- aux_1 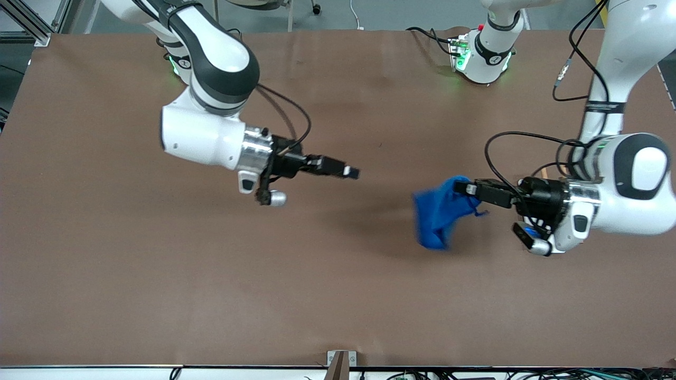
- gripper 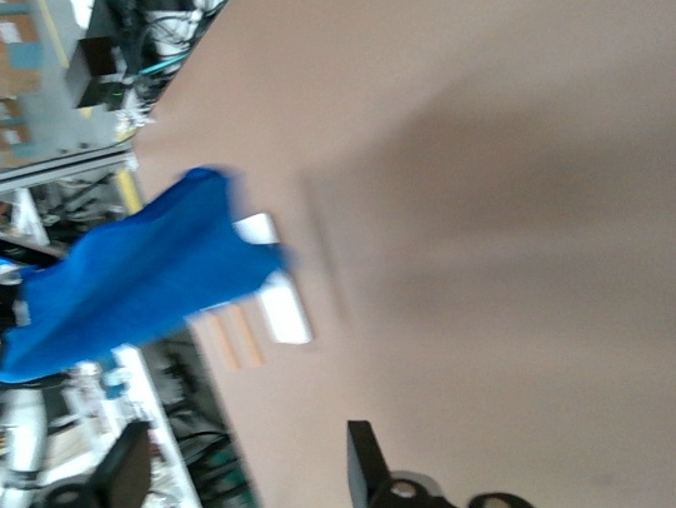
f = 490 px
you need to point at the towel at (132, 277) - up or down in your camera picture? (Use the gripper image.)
Up

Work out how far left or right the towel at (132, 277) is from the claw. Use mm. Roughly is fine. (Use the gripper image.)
Left: 71 millimetres

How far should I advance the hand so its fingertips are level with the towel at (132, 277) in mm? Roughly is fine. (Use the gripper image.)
About 115 millimetres

